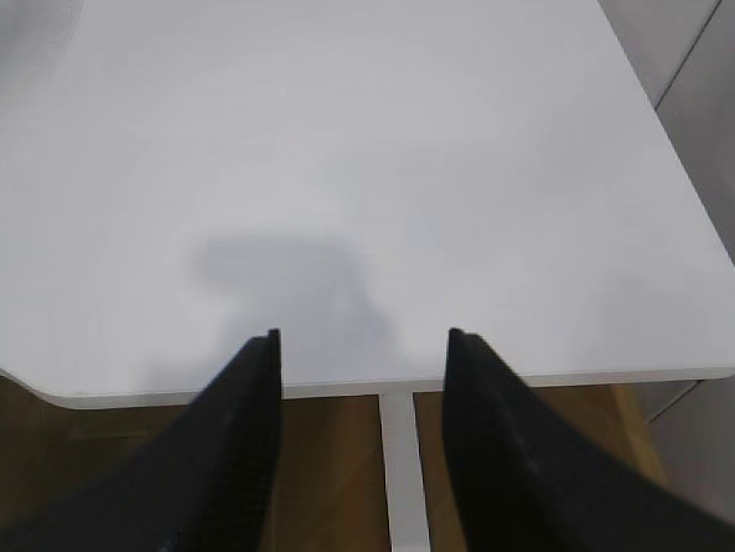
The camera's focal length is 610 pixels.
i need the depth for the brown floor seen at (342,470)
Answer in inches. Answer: 42.0 in
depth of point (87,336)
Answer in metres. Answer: 0.333 m
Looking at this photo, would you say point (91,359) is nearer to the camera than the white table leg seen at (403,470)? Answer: yes
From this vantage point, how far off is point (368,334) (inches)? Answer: 13.7 in
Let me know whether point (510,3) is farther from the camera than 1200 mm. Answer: no
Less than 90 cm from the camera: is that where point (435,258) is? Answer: yes
